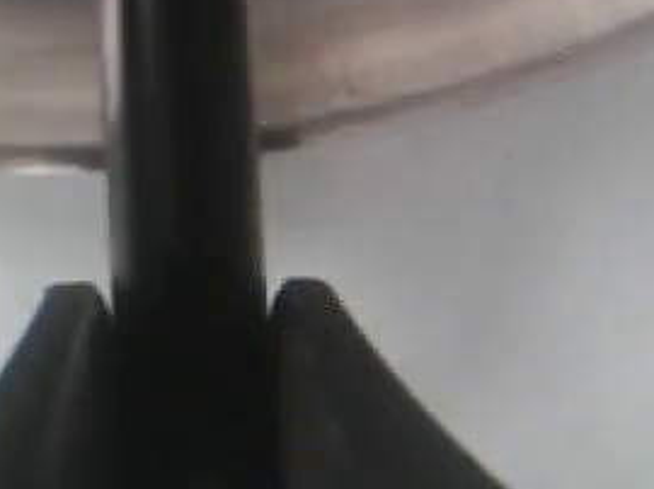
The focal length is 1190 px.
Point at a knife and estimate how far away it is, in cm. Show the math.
Position in the image: (175, 88)
Endpoints: (108, 164), (258, 157)
Apparent size = √((258 − 108)² + (164 − 157)²) = 150 px
Actual size ≈ 1.4 cm
Distance = focal length × actual size ÷ apparent size = 1190 × 1.4 ÷ 150 = 11.1 cm
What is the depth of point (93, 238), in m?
0.144
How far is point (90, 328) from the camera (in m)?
0.107
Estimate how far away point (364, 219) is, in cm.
14.4
